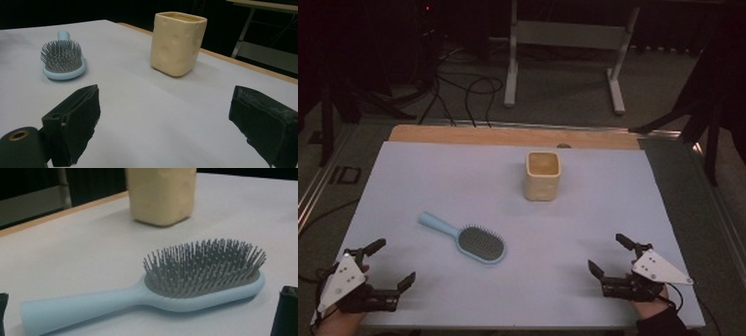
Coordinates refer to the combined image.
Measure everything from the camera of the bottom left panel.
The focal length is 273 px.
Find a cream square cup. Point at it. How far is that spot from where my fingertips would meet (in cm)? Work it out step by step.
Where the fingertips would meet: at (134, 303), depth ~ 11.4 cm
Cream square cup: at (162, 182), depth ~ 37.6 cm
Ahead = object depth - fingertip depth = 37.6 - 11.4 = 26.2 cm
Right of the fingertips ~ 6.1 cm
Down from the fingertips ~ -14.9 cm
Distance = sqrt(ahead**2 + right**2 + down**2) = sqrt(26.2**2 + 6.1**2 + (-14.9)**2) = 30.8 cm
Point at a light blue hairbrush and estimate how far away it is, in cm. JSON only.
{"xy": [171, 281], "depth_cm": 23.6}
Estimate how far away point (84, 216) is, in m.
0.508
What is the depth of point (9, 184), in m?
1.826
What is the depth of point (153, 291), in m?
0.238
